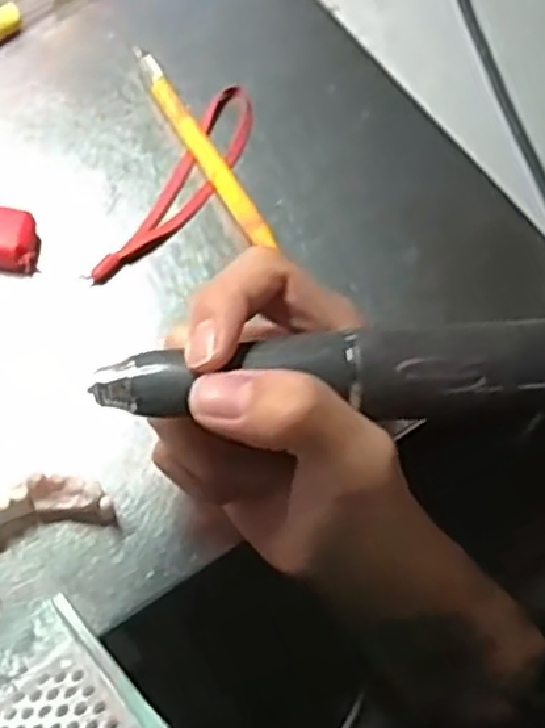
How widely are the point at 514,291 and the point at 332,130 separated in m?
0.104

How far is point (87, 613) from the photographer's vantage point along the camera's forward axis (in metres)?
0.279

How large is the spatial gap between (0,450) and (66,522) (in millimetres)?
38

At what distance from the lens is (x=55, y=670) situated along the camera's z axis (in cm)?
25.8

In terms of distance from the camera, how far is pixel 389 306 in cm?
35.0

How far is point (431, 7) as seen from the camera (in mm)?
430

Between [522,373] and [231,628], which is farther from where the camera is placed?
[231,628]

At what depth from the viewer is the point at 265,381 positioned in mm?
225

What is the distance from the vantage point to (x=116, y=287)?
332 millimetres

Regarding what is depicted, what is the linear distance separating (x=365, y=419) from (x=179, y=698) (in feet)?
0.694

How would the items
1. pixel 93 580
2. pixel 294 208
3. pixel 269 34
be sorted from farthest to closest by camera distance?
1. pixel 269 34
2. pixel 294 208
3. pixel 93 580

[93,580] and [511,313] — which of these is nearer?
[93,580]

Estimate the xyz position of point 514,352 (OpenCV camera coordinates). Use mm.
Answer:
(64, -1, 241)

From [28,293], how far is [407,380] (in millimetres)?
165

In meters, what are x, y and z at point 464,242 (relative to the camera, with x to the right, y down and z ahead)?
(0.076, -0.048, 0.368)

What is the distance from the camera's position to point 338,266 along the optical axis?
0.355 meters

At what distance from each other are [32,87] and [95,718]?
10.77 inches

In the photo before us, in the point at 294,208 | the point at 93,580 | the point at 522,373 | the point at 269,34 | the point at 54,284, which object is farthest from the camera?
the point at 269,34

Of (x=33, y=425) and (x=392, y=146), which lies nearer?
(x=33, y=425)

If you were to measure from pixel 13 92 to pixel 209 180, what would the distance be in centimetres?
9.9

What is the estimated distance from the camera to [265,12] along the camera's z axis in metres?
0.411

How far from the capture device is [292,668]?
0.391 meters

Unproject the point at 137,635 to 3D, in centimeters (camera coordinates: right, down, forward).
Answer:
(-6.5, 13.1, 37.7)
